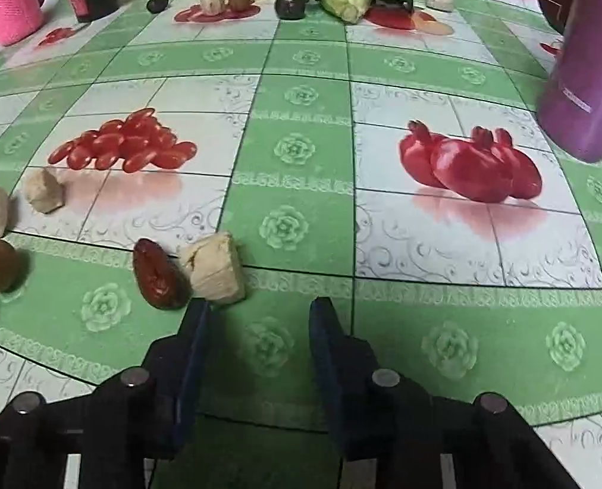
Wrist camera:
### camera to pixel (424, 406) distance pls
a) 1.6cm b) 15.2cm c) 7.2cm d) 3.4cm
c

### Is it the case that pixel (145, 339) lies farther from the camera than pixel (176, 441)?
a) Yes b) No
a

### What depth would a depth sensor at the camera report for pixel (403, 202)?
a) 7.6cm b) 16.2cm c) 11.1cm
b

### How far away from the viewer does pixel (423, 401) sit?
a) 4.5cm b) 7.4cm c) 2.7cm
b

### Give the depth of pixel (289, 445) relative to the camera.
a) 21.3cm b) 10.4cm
b

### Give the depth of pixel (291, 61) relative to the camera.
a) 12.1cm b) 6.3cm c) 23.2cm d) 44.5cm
c

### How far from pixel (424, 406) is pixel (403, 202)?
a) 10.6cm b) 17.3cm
a

